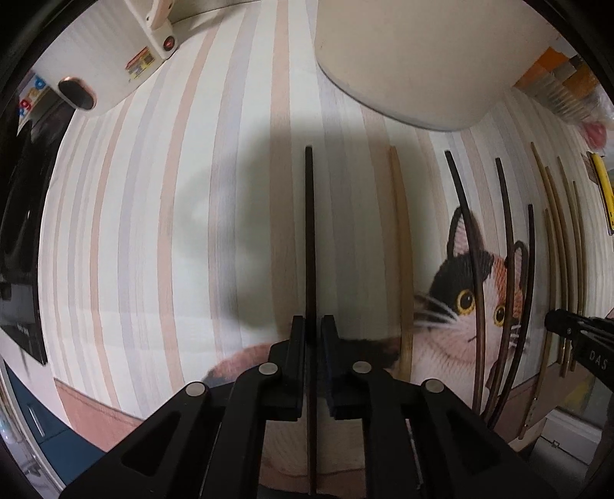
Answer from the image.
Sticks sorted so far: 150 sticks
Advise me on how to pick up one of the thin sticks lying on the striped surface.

Close the jaws gently around the middle of the stick so it stays balanced and doesn't roll away.

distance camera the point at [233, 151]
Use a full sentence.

In this image, the depth of the point at [233, 151] is roughly 12.7 centimeters.

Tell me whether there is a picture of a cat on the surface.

Yes, a cat with yellow-orange eyes is pictured on the surface.

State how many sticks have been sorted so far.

So far, 150 sticks have been sorted.

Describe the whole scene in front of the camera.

A black two-jawed gripper reaches over a striped surface with a picture of a cat printed on it. Several thin dark and light brown sticks lie roughly lengthwise in the middle and on the right. Pale rounded objects stand along the far edge.

